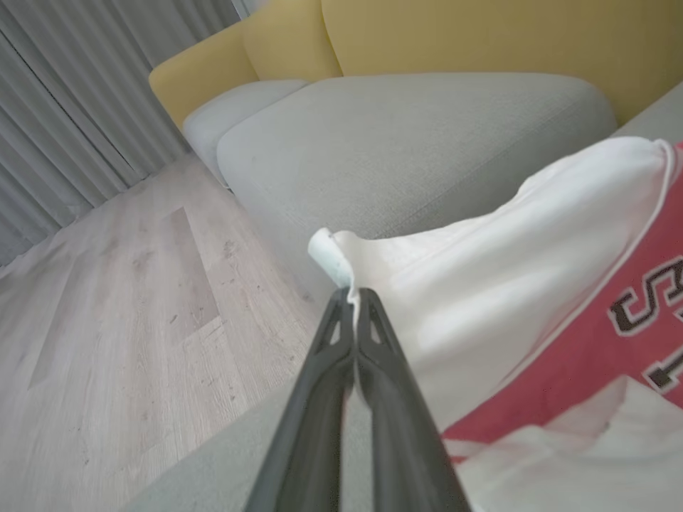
Operator: Estimate depth: the white sleeve at pixel (501, 235).
Robot: 12.7 centimetres.
Operator: 40 centimetres: is point (629, 444) farther than that from the camera?
Robot: No.
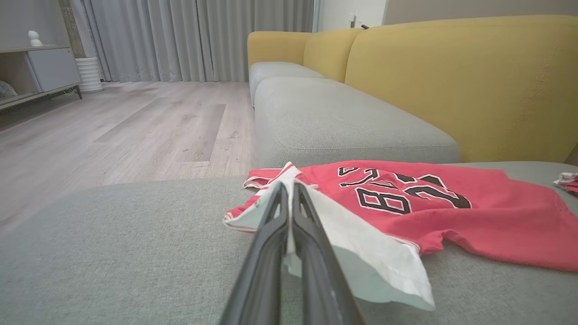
Operator: Estimate depth: the yellow backrest at pixel (452, 81).
Robot: 69.8 centimetres.
Operator: 500 centimetres: is point (229, 73) farther than that from the camera?
Robot: No.
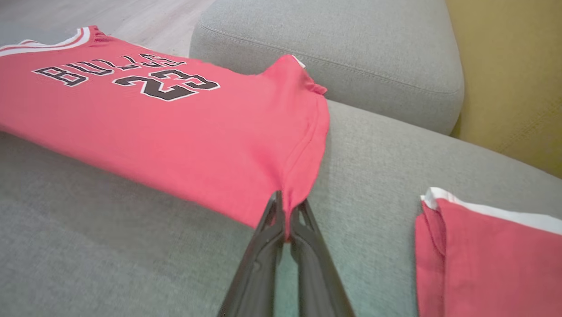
Operator: Estimate depth: point (323, 130).
Robot: 19.9 centimetres.
Operator: 61 centimetres: is the yellow wall at pixel (518, 74) farther than that from the camera?
Robot: No.
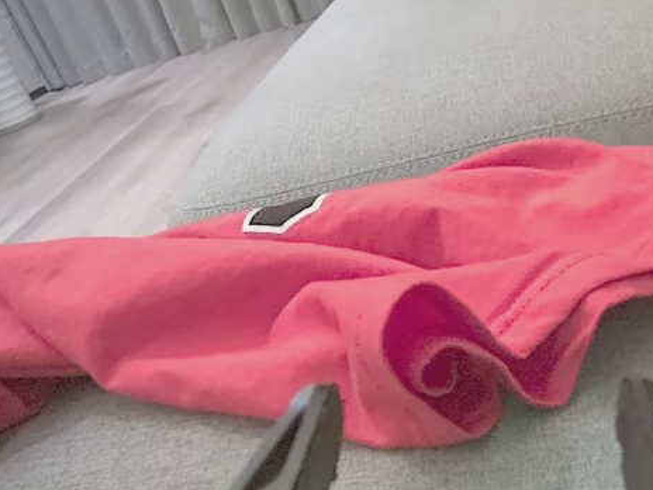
Operator: Estimate depth: point (83, 280).
Robot: 25.2 centimetres.
Operator: 12 centimetres: is point (581, 238) farther than that from the camera?
Robot: Yes.
